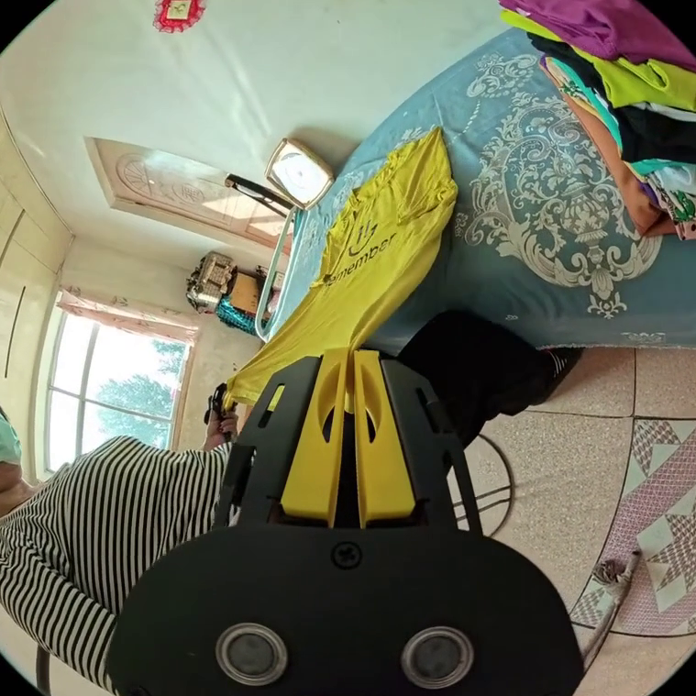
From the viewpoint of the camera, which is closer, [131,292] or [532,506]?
[532,506]

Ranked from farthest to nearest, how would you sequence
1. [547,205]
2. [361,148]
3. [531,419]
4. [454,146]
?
[361,148] > [531,419] > [454,146] > [547,205]

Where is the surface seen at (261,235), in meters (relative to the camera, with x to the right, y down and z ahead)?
(-0.960, -1.260, 2.628)

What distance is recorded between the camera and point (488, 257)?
1.374 ft

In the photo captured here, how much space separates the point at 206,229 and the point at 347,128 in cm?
211.3

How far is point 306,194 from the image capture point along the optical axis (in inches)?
62.82

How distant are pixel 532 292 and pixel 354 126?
4.509ft

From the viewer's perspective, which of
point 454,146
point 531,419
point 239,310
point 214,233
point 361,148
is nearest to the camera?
point 454,146

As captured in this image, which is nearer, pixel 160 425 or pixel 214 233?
pixel 214 233

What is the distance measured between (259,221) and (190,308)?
1946 mm

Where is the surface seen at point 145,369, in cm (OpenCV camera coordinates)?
(-312.5, 29.7, 323.2)

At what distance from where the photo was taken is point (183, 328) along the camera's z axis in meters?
3.371

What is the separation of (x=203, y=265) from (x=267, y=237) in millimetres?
966

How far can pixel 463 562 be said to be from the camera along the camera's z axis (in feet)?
0.132

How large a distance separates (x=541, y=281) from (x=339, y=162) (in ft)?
5.068

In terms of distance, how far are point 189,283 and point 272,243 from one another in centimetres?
127.7

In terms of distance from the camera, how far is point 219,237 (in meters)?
2.598

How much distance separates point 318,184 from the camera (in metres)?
1.474

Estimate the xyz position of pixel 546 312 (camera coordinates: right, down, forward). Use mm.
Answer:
(337, -64, 359)

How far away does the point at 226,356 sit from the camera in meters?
3.769

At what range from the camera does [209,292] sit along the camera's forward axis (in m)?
2.806

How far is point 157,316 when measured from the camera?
10.293ft

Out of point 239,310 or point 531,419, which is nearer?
point 531,419
